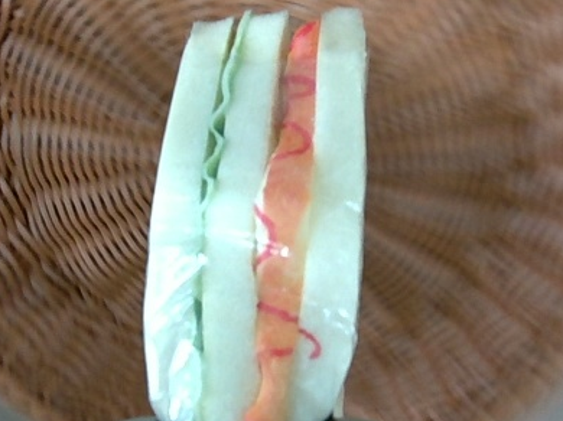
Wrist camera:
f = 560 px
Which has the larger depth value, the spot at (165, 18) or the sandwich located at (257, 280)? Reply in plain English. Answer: Between the spot at (165, 18) and the sandwich located at (257, 280), the object deeper in the scene is the spot at (165, 18).
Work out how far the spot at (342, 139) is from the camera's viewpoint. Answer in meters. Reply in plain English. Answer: In this image, the depth of the spot at (342, 139) is roughly 0.134 m.
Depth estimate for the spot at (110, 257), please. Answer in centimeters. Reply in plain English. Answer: The spot at (110, 257) appears at a camera distance of 25.9 cm.
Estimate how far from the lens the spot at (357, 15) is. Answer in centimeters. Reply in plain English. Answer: The distance from the camera to the spot at (357, 15) is 14.8 cm.
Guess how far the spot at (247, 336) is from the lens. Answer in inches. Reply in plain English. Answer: The estimated depth of the spot at (247, 336) from the camera is 4.8 in.
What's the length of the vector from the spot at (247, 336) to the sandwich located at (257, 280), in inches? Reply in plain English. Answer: A straight line from the spot at (247, 336) to the sandwich located at (257, 280) would be 0.5 in long.
